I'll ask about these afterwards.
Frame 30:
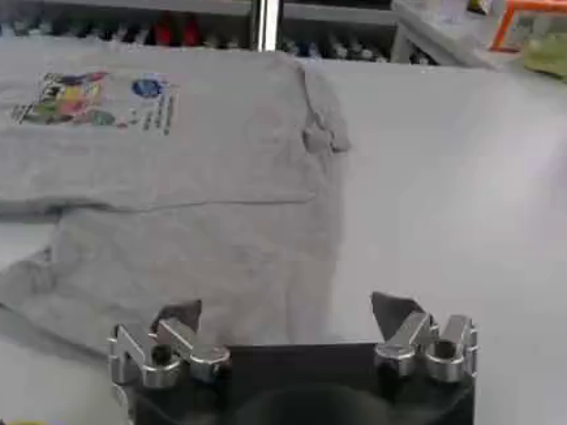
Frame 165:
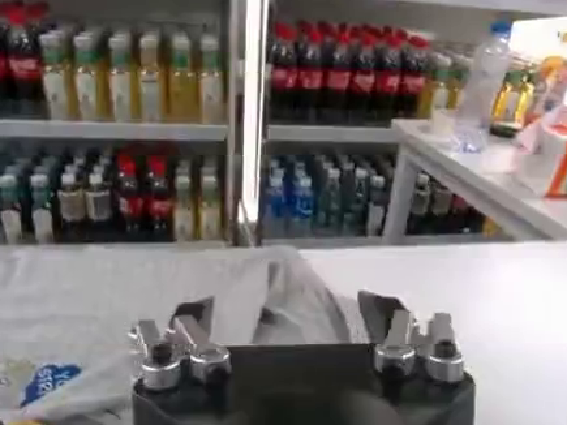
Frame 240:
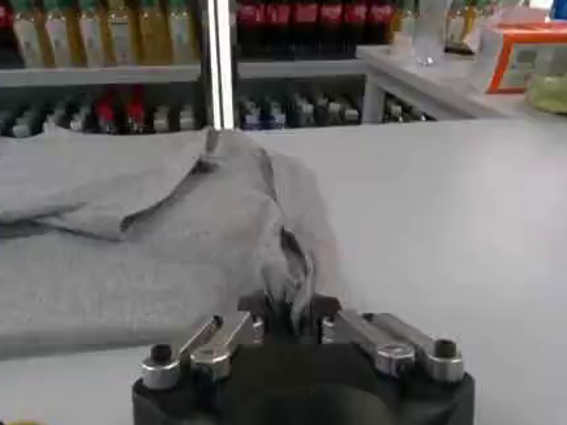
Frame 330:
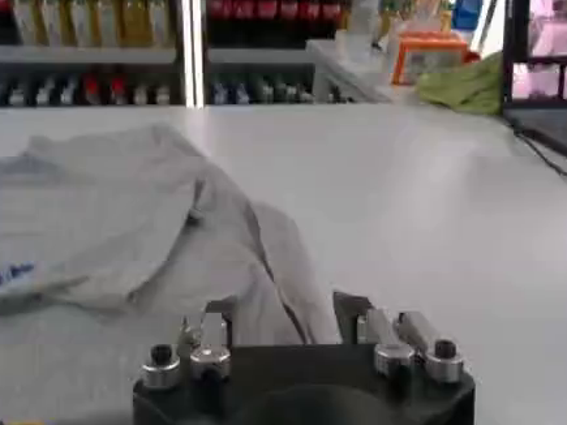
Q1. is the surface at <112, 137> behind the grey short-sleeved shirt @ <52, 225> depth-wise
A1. yes

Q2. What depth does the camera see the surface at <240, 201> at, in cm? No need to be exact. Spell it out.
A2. forty-four centimetres

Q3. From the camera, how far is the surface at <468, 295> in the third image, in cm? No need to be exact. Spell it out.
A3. twenty-one centimetres

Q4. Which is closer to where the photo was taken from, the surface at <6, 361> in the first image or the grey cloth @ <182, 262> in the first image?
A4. the surface at <6, 361> in the first image

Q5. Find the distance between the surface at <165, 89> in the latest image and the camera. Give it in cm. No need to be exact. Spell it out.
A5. one hundred forty-three centimetres

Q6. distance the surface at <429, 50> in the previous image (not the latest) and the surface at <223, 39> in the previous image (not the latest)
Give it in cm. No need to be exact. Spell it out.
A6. forty-eight centimetres

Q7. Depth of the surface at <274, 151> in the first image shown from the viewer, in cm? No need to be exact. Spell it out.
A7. thirty-nine centimetres

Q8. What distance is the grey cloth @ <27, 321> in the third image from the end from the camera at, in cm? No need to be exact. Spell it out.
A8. thirty centimetres

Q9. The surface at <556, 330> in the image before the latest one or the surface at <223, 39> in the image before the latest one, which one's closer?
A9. the surface at <556, 330> in the image before the latest one

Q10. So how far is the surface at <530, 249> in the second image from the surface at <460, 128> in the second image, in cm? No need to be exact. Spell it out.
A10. forty-two centimetres

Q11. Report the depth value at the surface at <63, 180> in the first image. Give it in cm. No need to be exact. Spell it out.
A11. thirty-three centimetres

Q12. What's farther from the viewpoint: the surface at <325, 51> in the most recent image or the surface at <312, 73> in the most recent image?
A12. the surface at <312, 73> in the most recent image

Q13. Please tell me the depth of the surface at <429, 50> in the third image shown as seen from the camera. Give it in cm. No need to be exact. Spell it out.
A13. eighty-four centimetres

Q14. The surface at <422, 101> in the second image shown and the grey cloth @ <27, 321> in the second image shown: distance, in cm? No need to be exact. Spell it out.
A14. one hundred twelve centimetres

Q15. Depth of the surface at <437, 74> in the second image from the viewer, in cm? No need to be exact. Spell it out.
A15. one hundred seventeen centimetres

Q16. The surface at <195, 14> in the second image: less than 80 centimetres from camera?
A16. no

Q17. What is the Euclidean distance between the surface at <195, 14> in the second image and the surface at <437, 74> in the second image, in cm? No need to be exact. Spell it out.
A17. seventy-four centimetres

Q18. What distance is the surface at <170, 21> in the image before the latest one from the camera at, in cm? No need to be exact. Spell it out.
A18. one hundred one centimetres

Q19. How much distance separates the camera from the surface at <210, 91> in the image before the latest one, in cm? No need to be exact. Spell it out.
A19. one hundred eleven centimetres

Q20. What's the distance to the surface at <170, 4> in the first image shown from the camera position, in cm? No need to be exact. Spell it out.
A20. one hundred twenty-three centimetres

